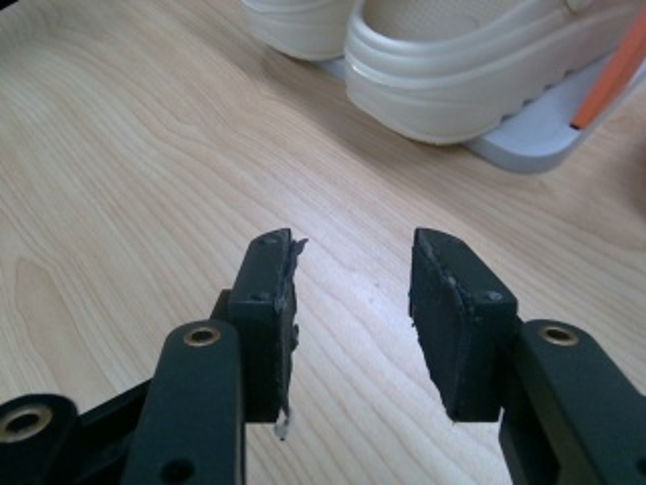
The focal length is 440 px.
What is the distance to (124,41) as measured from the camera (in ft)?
1.17

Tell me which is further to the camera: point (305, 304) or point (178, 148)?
point (178, 148)

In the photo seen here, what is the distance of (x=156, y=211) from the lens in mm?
252

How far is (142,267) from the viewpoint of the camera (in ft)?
0.76

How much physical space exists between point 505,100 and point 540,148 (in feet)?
0.10

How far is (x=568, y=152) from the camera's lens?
0.21 meters

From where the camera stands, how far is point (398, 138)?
0.813 feet

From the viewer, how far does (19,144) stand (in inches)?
12.15

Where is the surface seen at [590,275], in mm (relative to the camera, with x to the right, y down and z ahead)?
(114, 14, 187)

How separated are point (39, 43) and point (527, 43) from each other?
398 millimetres

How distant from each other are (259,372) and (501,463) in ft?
0.40

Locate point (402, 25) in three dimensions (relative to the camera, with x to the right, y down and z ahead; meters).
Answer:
(0.041, -0.112, 0.225)

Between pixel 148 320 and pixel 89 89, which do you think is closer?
pixel 148 320

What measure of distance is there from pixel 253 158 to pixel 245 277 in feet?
0.62

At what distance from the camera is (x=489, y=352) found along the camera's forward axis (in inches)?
2.98

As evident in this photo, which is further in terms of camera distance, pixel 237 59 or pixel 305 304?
pixel 237 59

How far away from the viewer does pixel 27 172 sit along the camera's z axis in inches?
11.46
